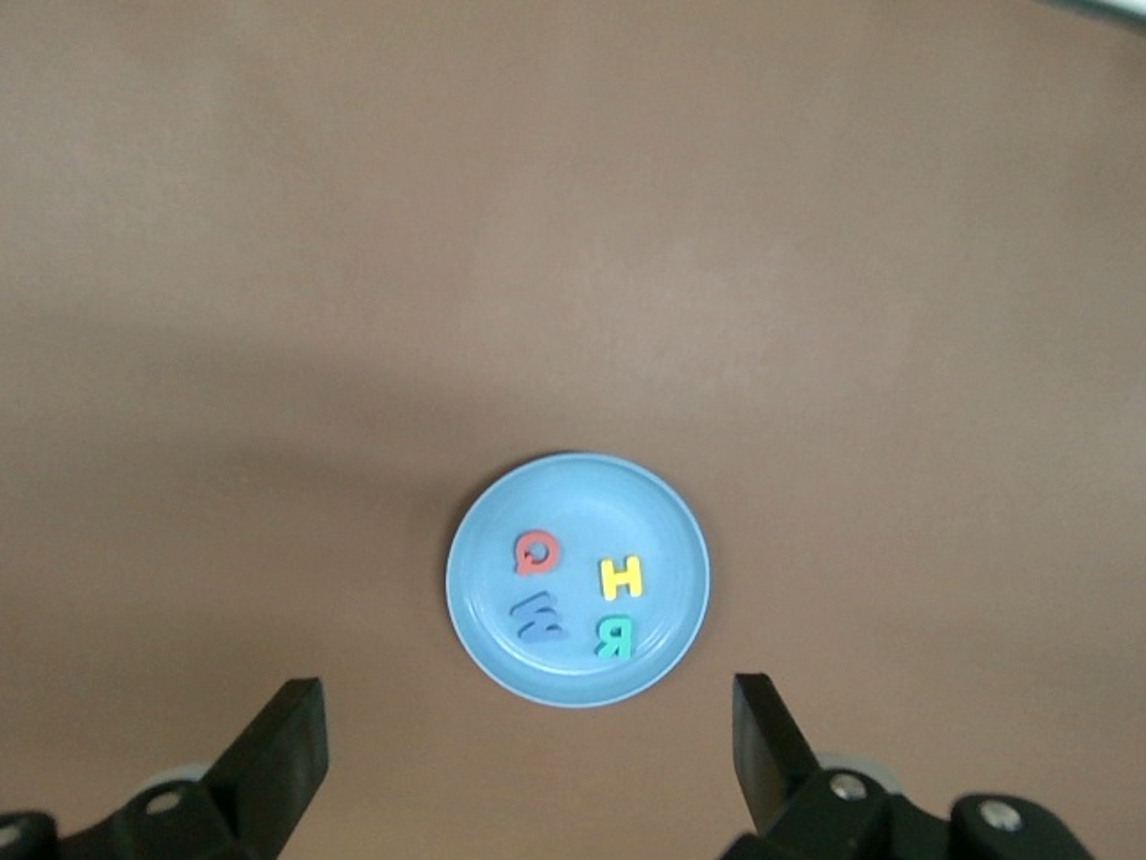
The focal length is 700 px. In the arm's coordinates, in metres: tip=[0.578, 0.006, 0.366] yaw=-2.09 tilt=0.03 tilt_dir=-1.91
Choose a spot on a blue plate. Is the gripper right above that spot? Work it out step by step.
Blue plate: at (577, 681)
Where the gripper would land: (543, 464)
Error right in the picture ≈ 0.024 m
Error up in the picture ≈ -0.174 m
Picture right, in the arm's axes = (cos(yaw), sin(yaw)) = (cos(-2.09), sin(-2.09)) = (-0.496, -0.868)
Picture up, in the arm's axes = (-sin(yaw), cos(yaw)) = (0.868, -0.496)
Move = error right × picture right + error up × picture up = 0.024 × (-0.496, -0.868) + (-0.174) × (0.868, -0.496) = (-0.163, 0.065) m
New position = tip + move = (0.578, 0.006) + (-0.163, 0.065) = (0.415, 0.071) m
Length of the move = √((-0.163)² + 0.065²) = 0.175 m
Lined up (within 0.02 m)? 0.175 ≥ 0.02, so no
